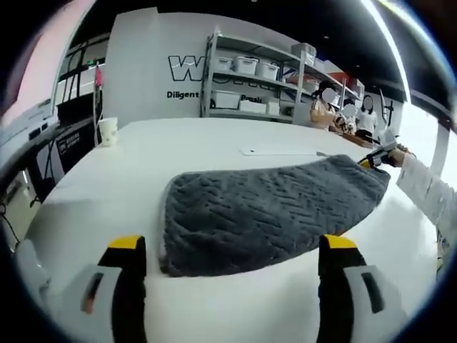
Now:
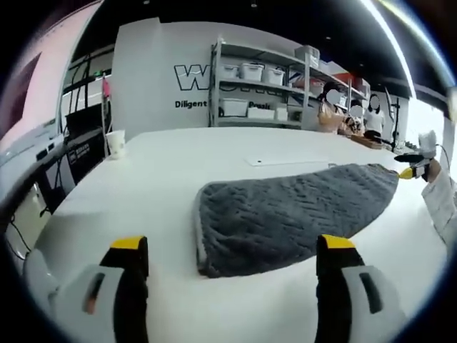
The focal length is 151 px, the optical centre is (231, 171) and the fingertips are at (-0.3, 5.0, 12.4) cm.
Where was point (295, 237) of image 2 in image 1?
[270, 236]
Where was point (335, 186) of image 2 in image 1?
[320, 182]
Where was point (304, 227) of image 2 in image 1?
[282, 225]
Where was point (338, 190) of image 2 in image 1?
[324, 186]
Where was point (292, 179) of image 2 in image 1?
[273, 171]
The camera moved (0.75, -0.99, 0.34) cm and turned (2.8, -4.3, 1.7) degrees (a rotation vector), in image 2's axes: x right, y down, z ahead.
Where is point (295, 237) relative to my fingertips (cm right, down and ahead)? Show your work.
In image 1: (270, 236)
Lens distortion: too large to triangulate
Estimated depth: about 14.8 cm
Right of the camera: about 7.2 cm
Down from the camera: about 7.4 cm
Offset = (right, down, depth) - fingertips = (7.2, 7.4, 14.8) - (-0.3, 5.0, 12.4) = (7.5, 2.4, 2.4) cm
Would closing now pinch that exact spot? no
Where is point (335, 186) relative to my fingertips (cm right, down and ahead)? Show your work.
In image 1: (320, 182)
Lens distortion: too large to triangulate
Estimated depth: about 24.8 cm
Right of the camera: about 20.6 cm
Down from the camera: about 3.0 cm
Offset = (right, down, depth) - fingertips = (20.6, 3.0, 24.8) - (-0.3, 5.0, 12.4) = (20.9, -2.0, 12.4) cm
Would closing now pinch that exact spot? no
